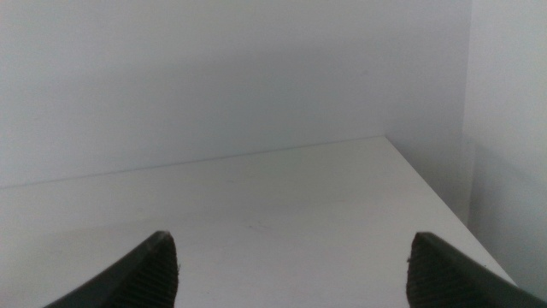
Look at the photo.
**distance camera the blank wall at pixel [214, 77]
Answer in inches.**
24.2 in

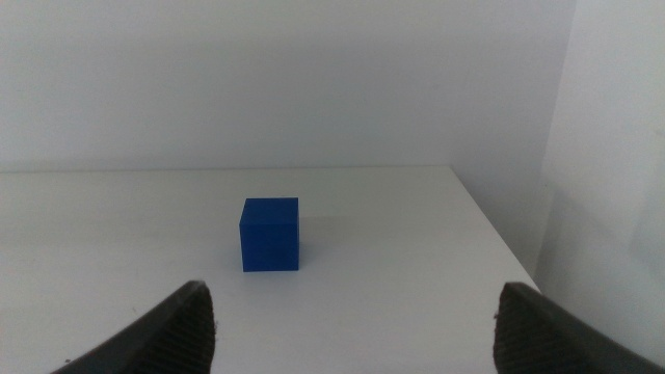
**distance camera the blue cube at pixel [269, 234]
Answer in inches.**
16.0 in

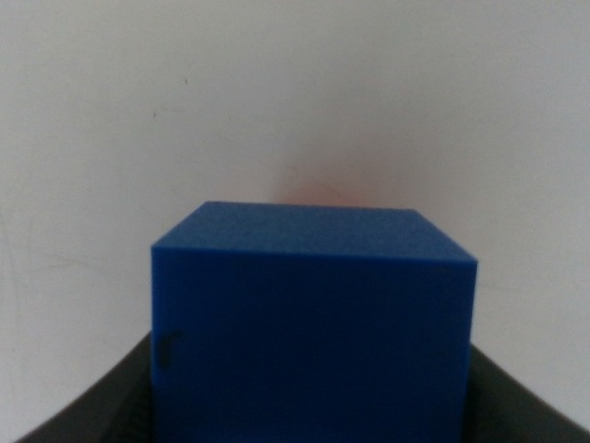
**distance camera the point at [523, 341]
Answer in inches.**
9.2 in

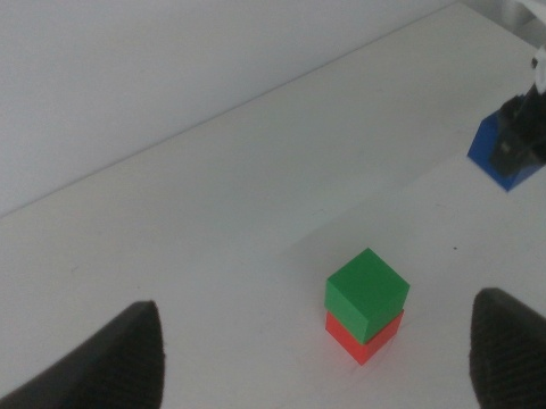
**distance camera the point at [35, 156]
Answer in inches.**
23.2 in

